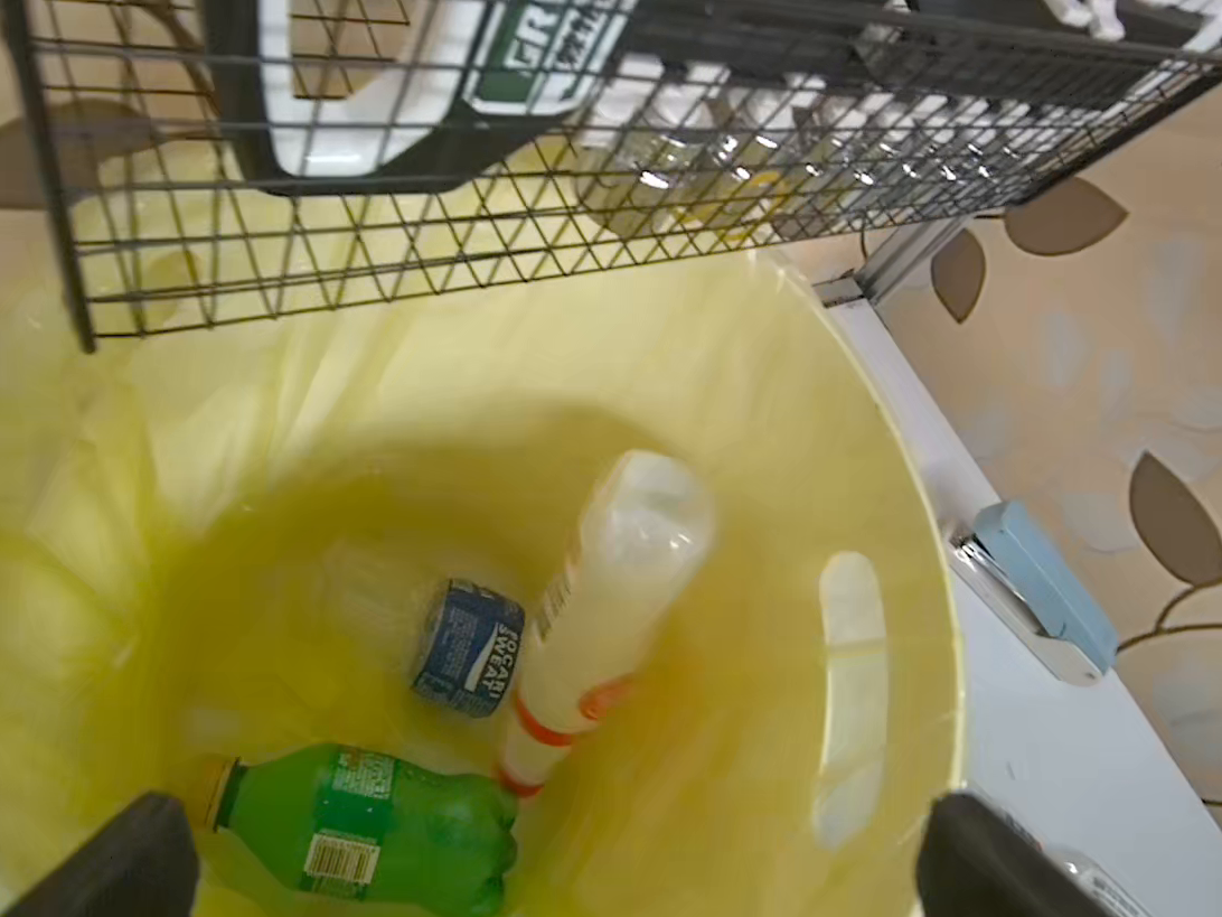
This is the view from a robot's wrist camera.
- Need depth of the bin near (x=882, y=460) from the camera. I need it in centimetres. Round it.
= 25
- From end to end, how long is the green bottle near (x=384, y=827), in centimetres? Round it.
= 13
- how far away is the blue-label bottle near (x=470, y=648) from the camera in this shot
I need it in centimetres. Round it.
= 37
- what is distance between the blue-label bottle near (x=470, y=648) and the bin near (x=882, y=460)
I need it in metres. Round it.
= 0.22
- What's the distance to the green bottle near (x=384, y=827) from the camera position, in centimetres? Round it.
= 33
